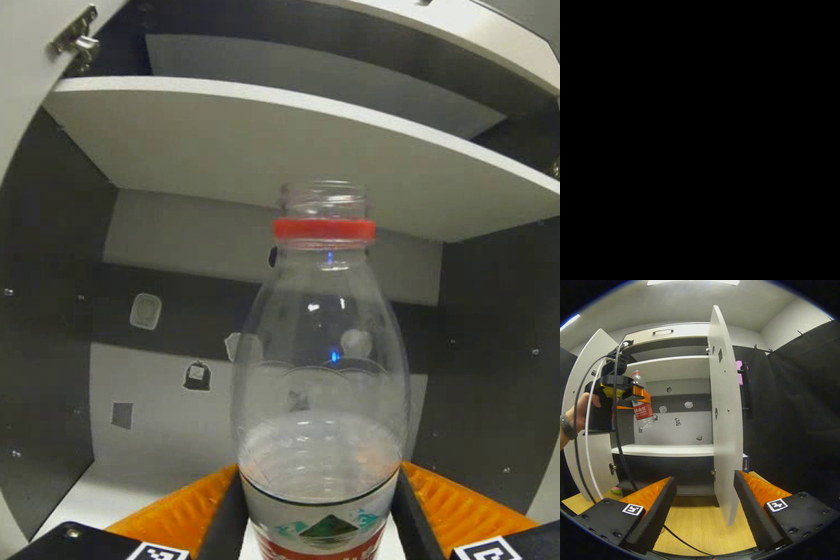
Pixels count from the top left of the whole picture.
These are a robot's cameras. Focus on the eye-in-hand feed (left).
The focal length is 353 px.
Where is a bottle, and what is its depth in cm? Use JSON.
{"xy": [323, 410], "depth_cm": 8.7}
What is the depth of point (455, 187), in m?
0.300
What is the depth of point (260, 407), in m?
0.091
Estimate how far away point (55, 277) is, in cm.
26.7
